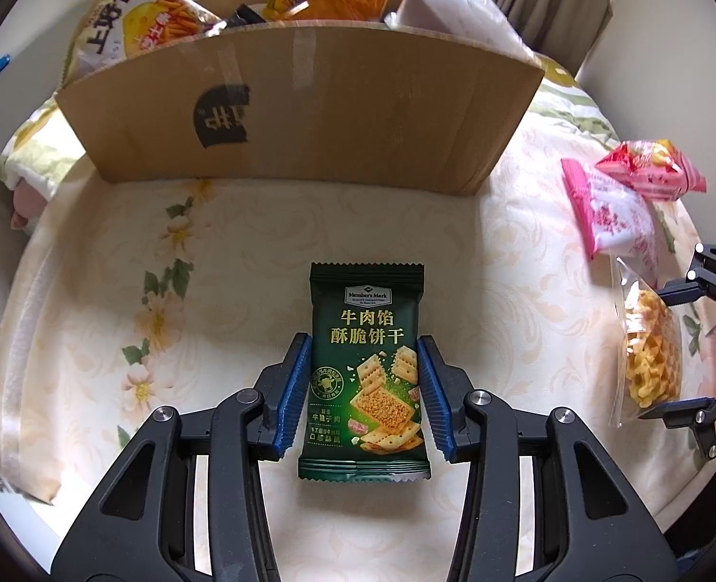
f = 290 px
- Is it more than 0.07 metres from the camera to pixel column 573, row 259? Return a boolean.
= true
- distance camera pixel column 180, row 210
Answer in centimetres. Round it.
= 17
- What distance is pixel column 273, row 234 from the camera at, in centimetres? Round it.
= 16
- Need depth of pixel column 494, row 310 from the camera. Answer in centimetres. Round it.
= 15
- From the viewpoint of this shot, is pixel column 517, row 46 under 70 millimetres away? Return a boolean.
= false
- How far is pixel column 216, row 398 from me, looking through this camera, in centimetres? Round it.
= 13
